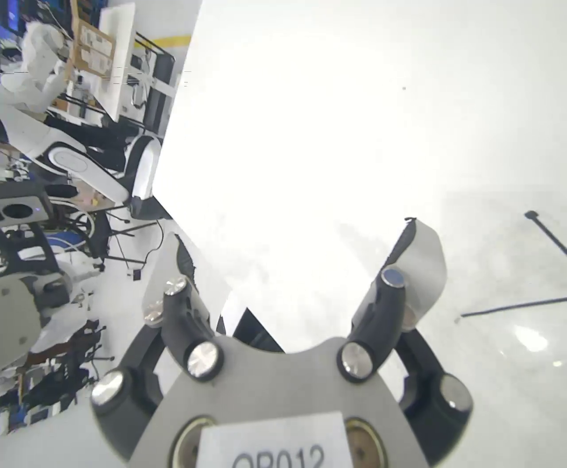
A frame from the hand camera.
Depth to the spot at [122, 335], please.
3.164 meters
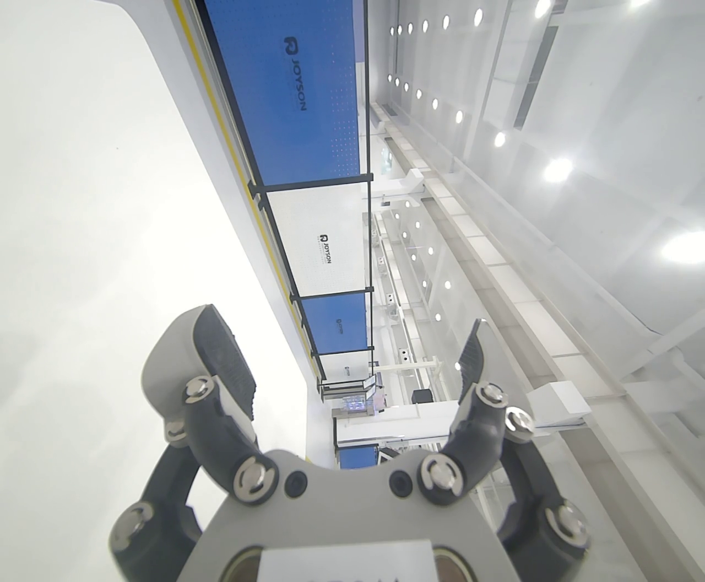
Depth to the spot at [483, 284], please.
4.775 meters
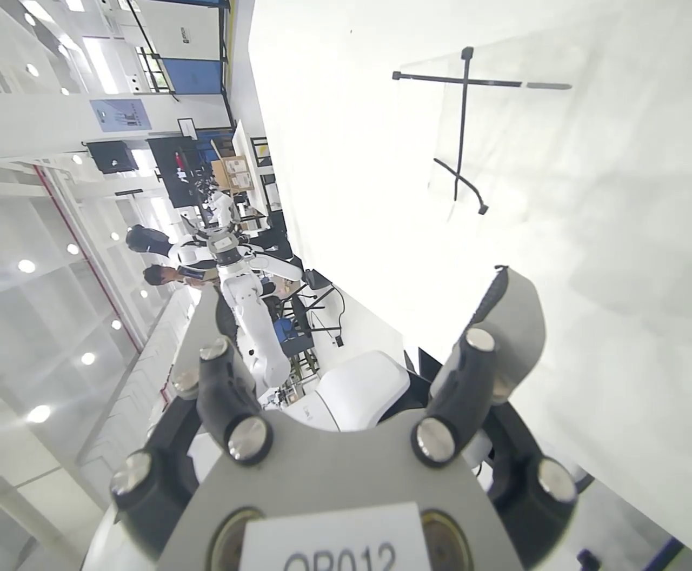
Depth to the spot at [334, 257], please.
0.507 meters
